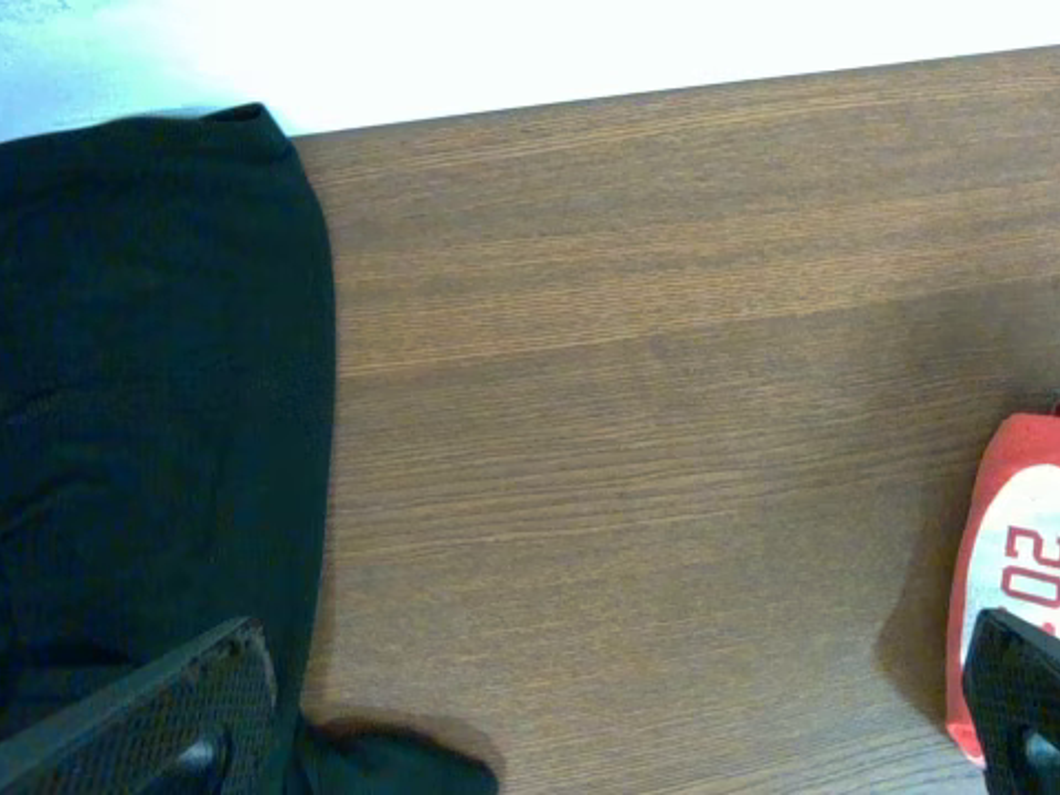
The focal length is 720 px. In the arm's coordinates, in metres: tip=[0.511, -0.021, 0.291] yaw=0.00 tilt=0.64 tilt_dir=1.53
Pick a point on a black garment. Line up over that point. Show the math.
Black garment: at (124, 268)
Spot straight below the gripper: (604, 560)
Gap right in the picture ≈ -0.269 m
Gap up in the picture ≈ 0.156 m
Picture right, in the arm's axes = (cos(yaw), sin(yaw)) = (cos(0.00), sin(0.00)) = (1.000, 0.000)
Picture up, in the arm's axes = (-sin(yaw), cos(yaw)) = (0.000, 1.000)
Move = gap right * picture right + gap up * picture up = -0.269 * (1.000, 0.000) + 0.156 * (0.000, 1.000) = (-0.269, 0.156) m
Target = tip + move = (0.511, -0.021) + (-0.269, 0.156) = (0.242, 0.135) m
Length of the move = sqrt((-0.269)^2 + 0.156^2) = 0.311 m
Lined up before the move (within 0.02 m)? 0.311 >= 0.02, so no
